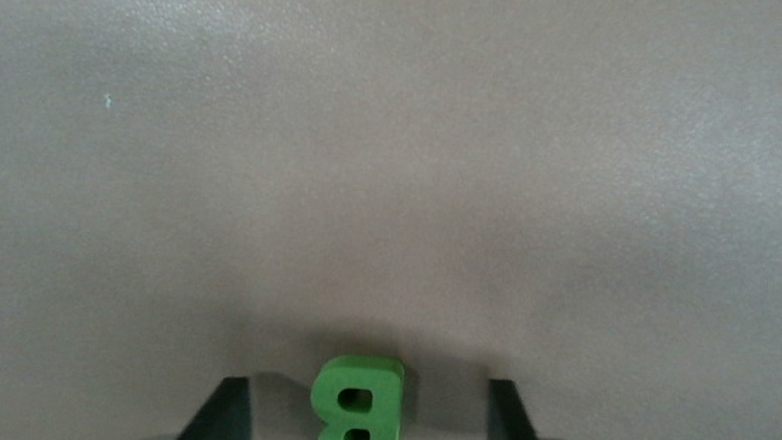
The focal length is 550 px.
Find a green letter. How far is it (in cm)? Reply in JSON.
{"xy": [358, 391], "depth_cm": 15.7}
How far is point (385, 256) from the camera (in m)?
0.153
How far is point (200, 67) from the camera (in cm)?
14.7
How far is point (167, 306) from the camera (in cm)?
15.8
